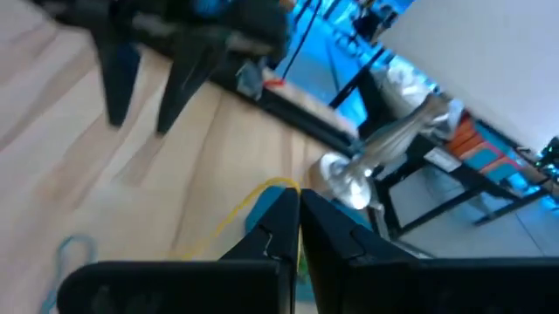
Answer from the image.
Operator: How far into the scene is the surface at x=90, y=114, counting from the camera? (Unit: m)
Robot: 0.359 m
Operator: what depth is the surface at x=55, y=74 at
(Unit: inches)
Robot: 14.4 in
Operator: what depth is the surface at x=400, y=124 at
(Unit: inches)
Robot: 18.0 in
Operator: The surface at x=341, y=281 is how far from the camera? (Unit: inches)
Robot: 2.5 in
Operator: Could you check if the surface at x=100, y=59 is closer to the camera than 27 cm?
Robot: yes
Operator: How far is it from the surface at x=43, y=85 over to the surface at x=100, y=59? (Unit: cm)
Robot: 22.6 cm
